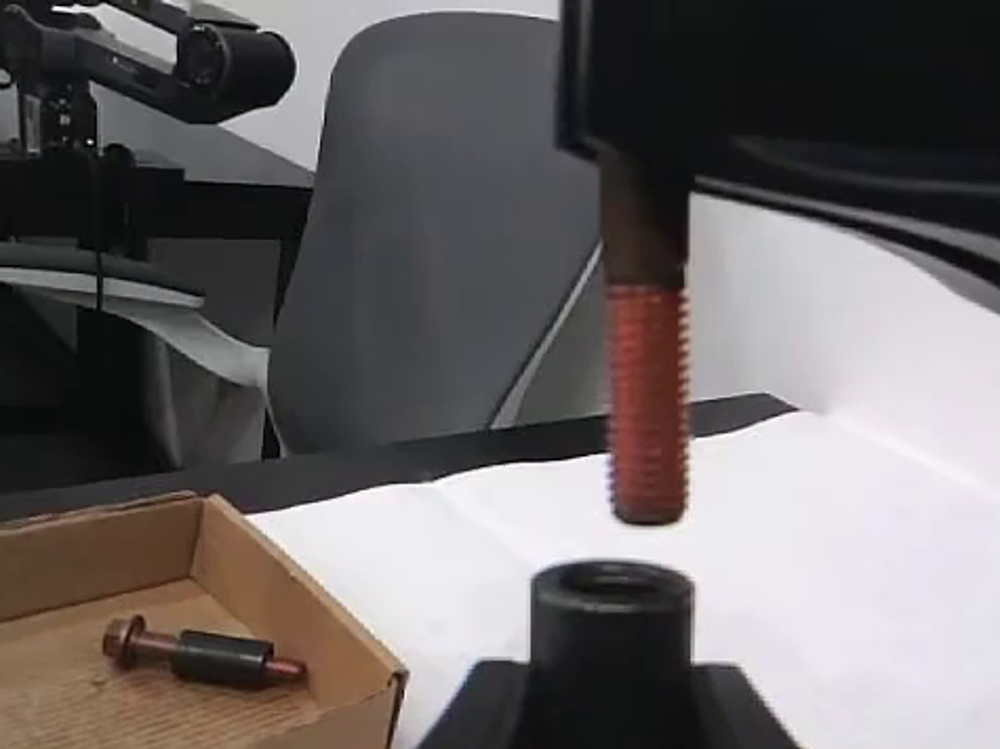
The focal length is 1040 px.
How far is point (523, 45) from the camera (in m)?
1.004
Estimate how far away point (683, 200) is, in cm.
10.5
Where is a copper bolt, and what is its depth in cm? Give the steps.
Position in the image: (643, 205)
Opposite edges: (644, 171), (644, 524)
Apparent size = 524 - 171 = 353 px
True size ≈ 3.7 cm
Depth = focal length · true size / apparent size = 1040 · 3.7 / 353 = 10.9 cm
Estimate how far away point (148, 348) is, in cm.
193.4
